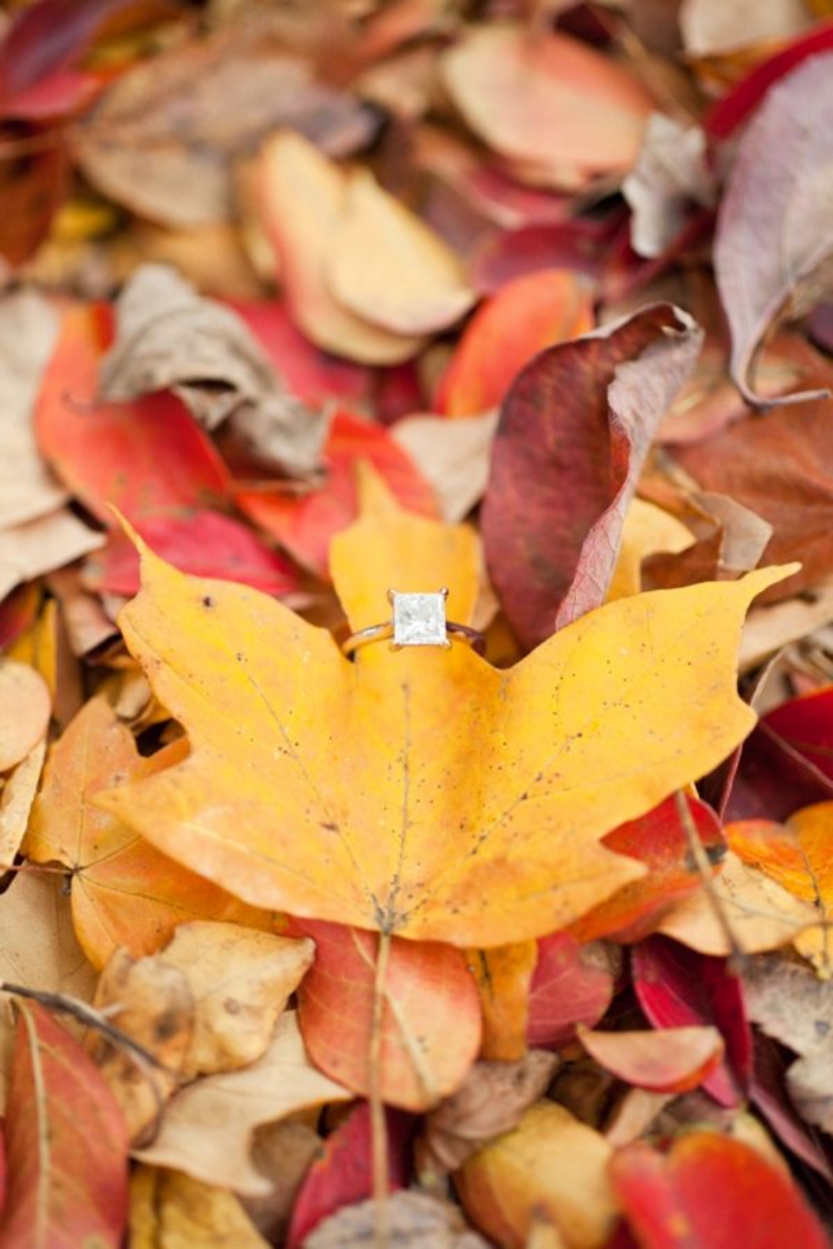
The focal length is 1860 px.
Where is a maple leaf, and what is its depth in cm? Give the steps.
Pixel: (425, 740)
Endpoints: (97, 801), (753, 723)
Apparent size = √((753 - 97)² + (801 - 723)²) = 661 px
Physical size ≈ 8.8 cm
Distance from the camera = focal length · physical size / apparent size = 1860 · 8.8 / 661 = 24.8 cm
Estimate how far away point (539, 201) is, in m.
0.354
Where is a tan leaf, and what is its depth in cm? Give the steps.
Pixel: (239, 1112)
Endpoints: (156, 1165), (306, 1059)
Apparent size = √((306 - 156)² + (1165 - 1059)²) = 184 px
Physical size ≈ 2.3 cm
Distance from the camera = focal length · physical size / apparent size = 1860 · 2.3 / 184 = 23.2 cm
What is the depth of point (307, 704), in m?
0.256
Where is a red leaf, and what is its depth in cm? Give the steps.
Pixel: (576, 462)
Endpoints: (512, 626), (649, 307)
Apparent size = √((649 - 512)² + (626 - 307)²) = 347 px
Physical size ≈ 5.2 cm
Distance from the camera = focal length · physical size / apparent size = 1860 · 5.2 / 347 = 27.9 cm
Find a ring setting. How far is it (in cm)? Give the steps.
Pixel: (417, 625)
Endpoints: (347, 639), (481, 633)
Apparent size = √((481 - 347)² + (639 - 633)²) = 134 px
Physical size ≈ 1.9 cm
Distance from the camera = focal length · physical size / apparent size = 1860 · 1.9 / 134 = 26.4 cm
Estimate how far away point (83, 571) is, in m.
0.296
